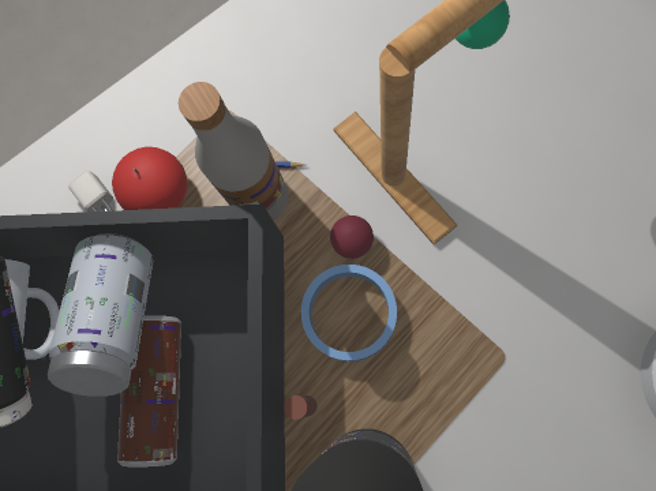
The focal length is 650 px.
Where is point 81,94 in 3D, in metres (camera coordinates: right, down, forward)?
(-0.680, -0.415, 1.781)

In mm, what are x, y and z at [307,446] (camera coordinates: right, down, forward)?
(-19, 190, 621)

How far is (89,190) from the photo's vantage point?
67.0cm

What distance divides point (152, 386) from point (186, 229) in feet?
0.479

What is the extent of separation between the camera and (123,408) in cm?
59.5

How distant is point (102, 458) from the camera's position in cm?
63.2

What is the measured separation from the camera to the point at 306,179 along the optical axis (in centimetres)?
68.0

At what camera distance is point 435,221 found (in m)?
0.648

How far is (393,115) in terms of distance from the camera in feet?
1.612

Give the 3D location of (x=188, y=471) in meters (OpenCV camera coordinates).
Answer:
(-0.132, 0.214, 0.623)

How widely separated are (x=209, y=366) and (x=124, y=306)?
0.124m

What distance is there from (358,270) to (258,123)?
0.656 feet

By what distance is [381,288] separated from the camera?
62.4 centimetres

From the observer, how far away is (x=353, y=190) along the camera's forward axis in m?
0.675

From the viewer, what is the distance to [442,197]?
66.5 centimetres
